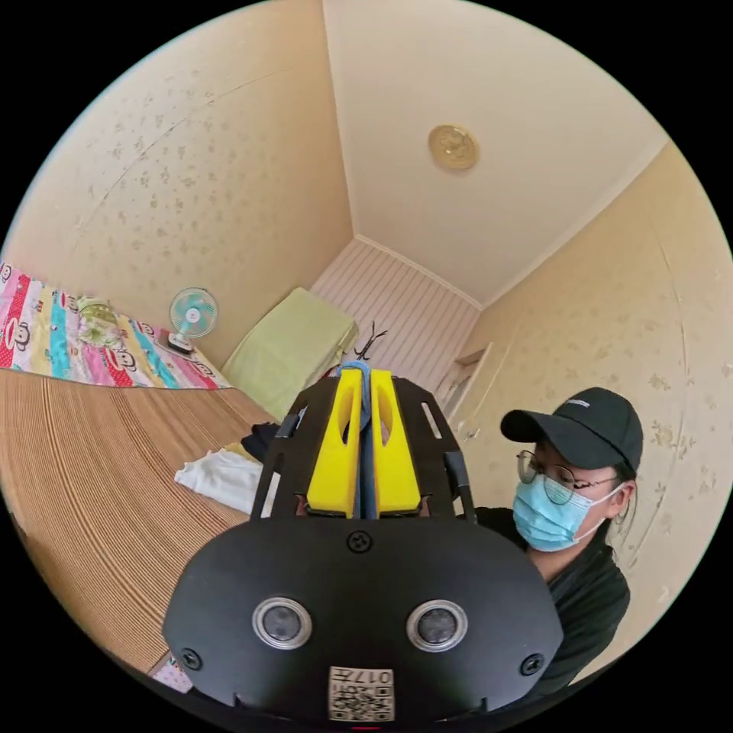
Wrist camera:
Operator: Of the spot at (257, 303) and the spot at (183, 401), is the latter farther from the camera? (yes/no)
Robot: no
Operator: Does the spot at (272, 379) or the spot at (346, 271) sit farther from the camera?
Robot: the spot at (346, 271)
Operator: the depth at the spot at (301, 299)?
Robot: 2.25m
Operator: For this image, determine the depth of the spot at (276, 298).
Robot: 2.15m
